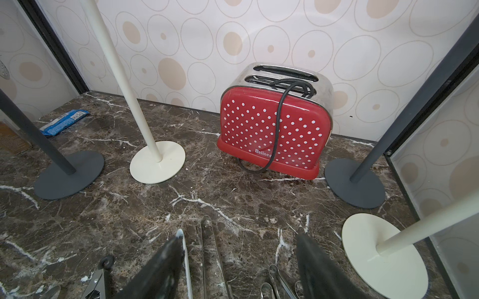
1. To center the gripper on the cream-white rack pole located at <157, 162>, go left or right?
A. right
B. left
B. left
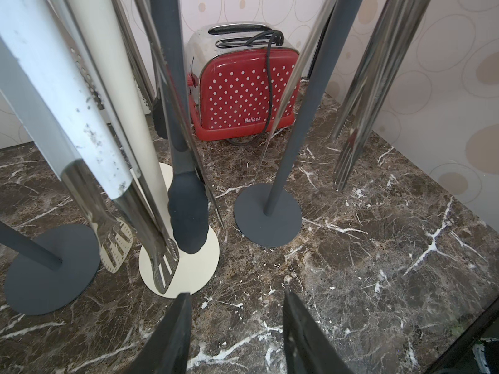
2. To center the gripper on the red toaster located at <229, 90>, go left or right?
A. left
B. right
A. left
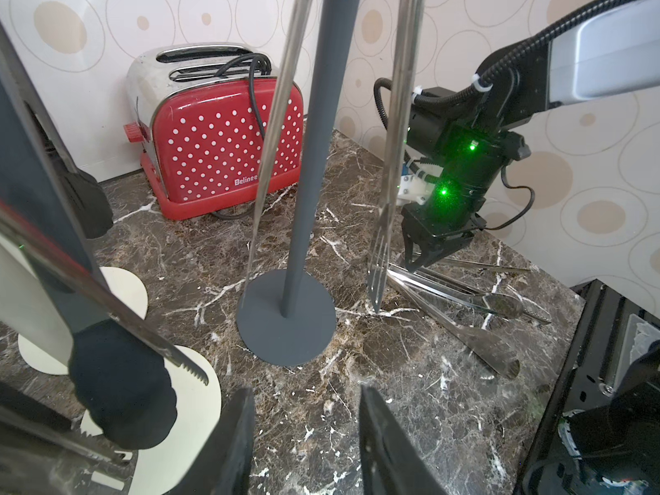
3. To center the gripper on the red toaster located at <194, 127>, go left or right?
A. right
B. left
B. left
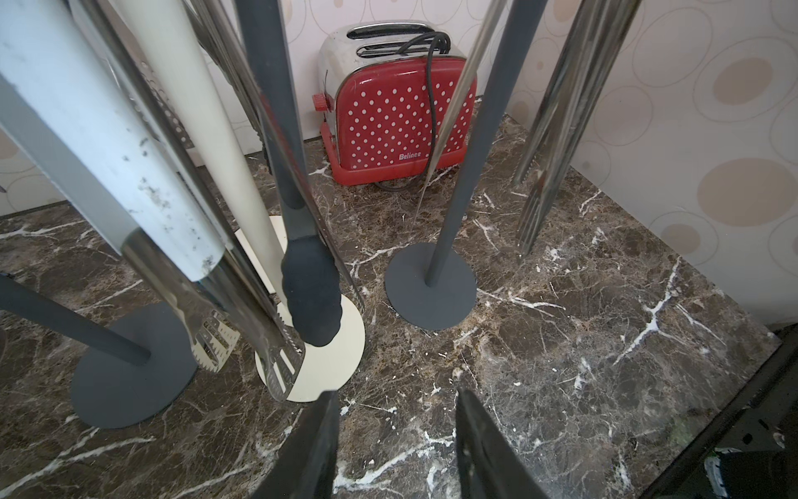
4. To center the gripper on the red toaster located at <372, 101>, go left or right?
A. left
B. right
A. left
